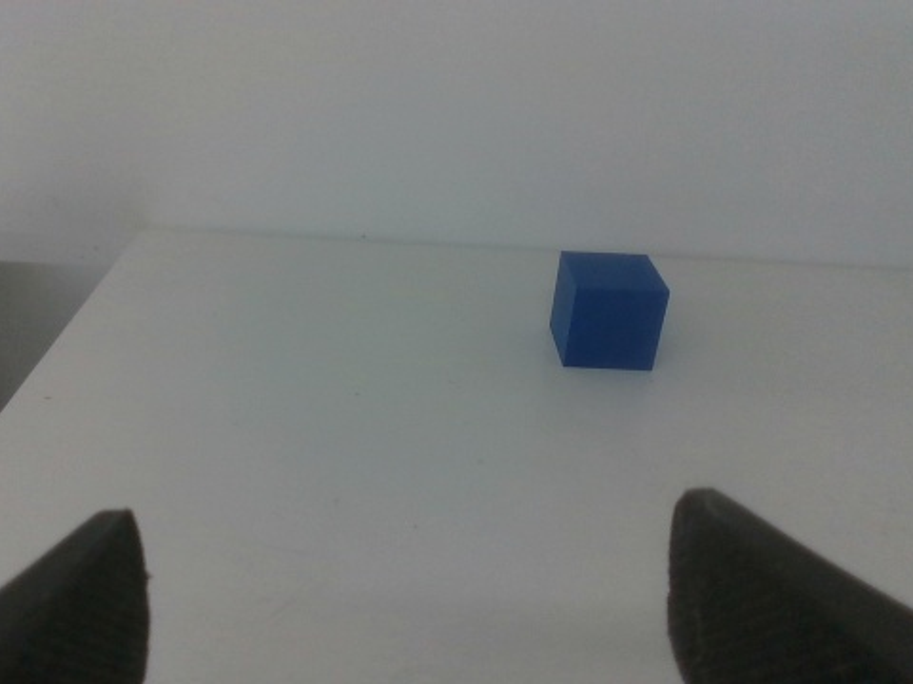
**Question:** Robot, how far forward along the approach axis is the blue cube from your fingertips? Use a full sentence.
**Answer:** In the gripper's forward direction, the gap from the tips to the blue cube measures 338 mm.

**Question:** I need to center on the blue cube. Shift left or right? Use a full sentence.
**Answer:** The side of the gripper that the blue cube is on is the right.

